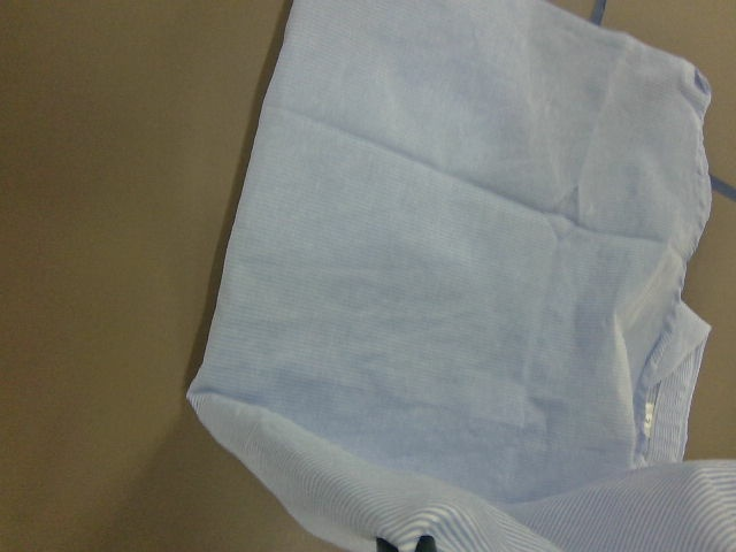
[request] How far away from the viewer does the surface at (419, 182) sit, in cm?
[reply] ~35.1 cm
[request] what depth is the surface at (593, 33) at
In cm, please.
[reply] ~39.8 cm
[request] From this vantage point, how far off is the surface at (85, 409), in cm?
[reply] ~29.1 cm
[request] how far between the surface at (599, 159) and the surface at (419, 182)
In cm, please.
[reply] ~14.7 cm
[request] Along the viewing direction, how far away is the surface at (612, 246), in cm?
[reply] ~39.2 cm
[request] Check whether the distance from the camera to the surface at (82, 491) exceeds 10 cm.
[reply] Yes
